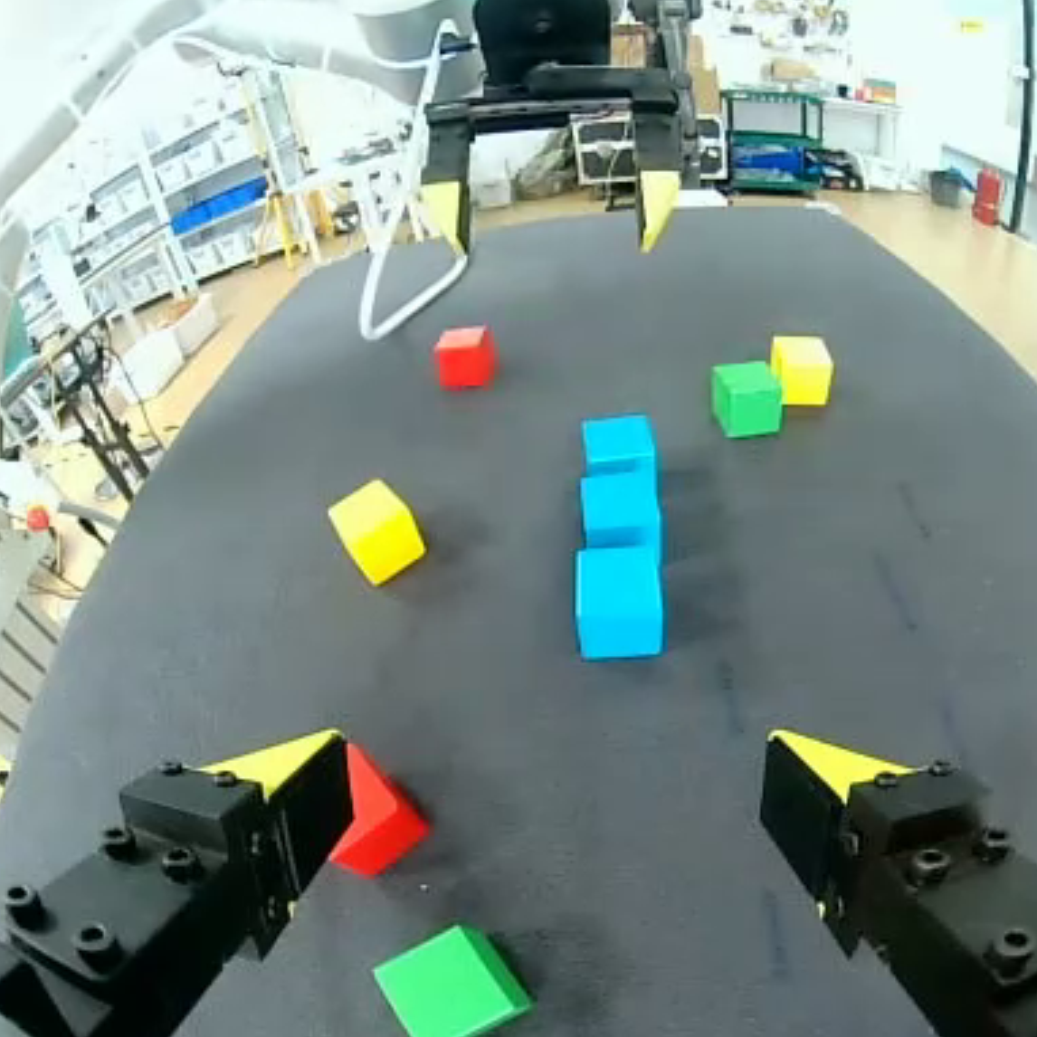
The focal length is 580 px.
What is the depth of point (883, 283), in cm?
43.0
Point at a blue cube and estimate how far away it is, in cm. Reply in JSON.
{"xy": [617, 579], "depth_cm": 20.4}
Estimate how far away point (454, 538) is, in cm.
26.9
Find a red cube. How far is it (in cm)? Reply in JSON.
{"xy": [465, 348], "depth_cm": 34.6}
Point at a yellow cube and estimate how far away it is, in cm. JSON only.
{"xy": [375, 525], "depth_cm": 23.9}
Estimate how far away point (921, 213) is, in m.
3.006
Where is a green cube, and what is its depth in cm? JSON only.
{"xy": [742, 389], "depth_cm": 27.9}
